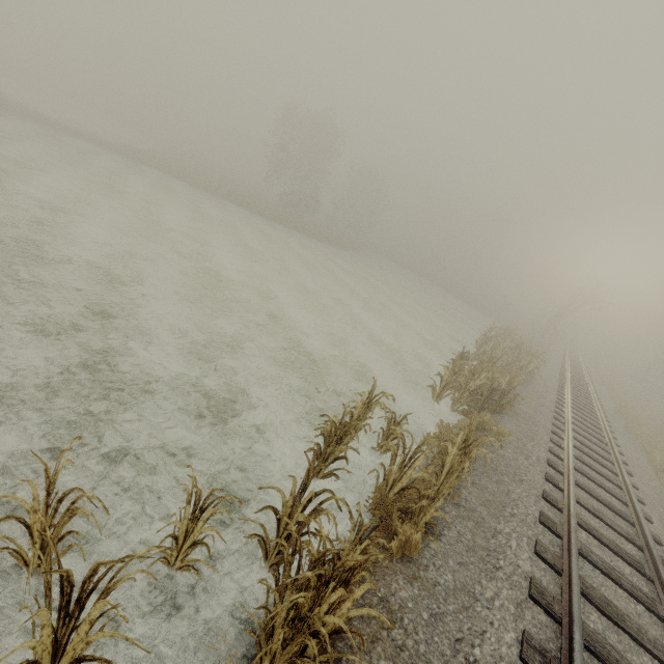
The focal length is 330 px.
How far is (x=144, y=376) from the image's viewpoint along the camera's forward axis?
20.4ft

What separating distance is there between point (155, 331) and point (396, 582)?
6.81m

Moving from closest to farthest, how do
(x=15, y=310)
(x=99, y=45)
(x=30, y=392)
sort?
(x=30, y=392)
(x=15, y=310)
(x=99, y=45)

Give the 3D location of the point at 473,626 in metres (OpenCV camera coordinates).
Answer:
(1.60, 3.33, 3.76)

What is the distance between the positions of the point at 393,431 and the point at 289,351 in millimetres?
4207

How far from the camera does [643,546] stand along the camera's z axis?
673 centimetres

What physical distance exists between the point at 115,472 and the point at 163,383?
211 cm

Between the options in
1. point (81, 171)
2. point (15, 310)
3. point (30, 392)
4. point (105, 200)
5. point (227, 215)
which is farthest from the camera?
point (227, 215)

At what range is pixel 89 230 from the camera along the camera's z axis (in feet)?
36.5

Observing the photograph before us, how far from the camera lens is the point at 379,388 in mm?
10328

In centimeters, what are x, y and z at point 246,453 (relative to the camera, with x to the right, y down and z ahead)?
(-146, 208, 566)

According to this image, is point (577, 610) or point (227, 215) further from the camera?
point (227, 215)

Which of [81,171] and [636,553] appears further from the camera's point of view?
[81,171]

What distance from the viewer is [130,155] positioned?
97.8 ft

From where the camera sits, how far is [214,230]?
1944 cm

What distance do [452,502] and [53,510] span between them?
5473 millimetres

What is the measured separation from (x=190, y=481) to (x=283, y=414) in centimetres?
256

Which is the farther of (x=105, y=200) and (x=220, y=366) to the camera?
(x=105, y=200)

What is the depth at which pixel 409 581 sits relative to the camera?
13.1ft
